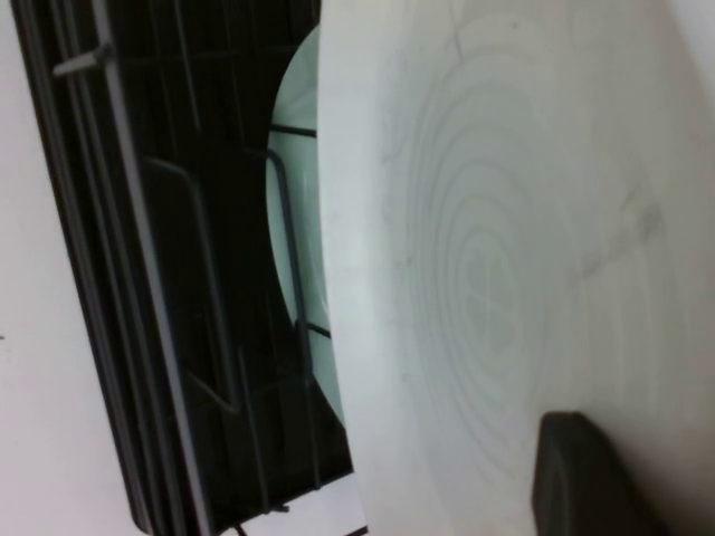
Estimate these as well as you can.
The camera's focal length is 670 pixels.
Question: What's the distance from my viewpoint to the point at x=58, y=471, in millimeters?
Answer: 323

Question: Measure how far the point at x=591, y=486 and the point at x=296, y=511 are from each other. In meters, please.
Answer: 0.344

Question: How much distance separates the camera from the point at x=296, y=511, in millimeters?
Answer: 406

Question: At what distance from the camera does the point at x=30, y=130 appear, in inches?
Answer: 11.1

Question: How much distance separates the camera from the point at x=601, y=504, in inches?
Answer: 3.3

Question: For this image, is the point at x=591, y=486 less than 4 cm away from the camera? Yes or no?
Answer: No

